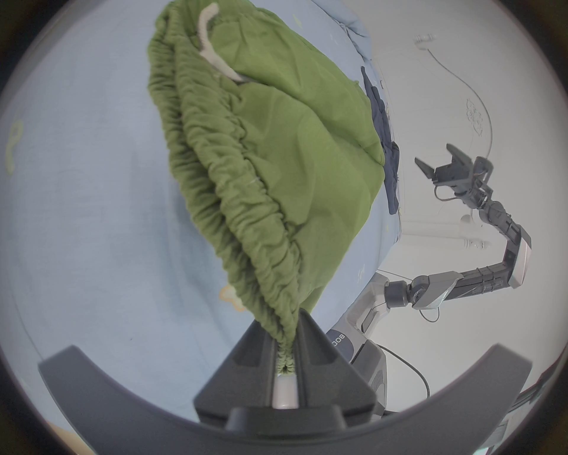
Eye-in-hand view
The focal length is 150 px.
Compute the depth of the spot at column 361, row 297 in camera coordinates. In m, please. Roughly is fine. About 0.34 m.
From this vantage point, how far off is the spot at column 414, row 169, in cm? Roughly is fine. About 67 cm.
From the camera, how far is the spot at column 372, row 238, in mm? About 381 mm.
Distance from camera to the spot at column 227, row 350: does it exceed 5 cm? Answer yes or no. Yes.
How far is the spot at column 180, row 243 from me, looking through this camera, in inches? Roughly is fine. About 3 in.
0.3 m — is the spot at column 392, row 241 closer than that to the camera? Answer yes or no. No.
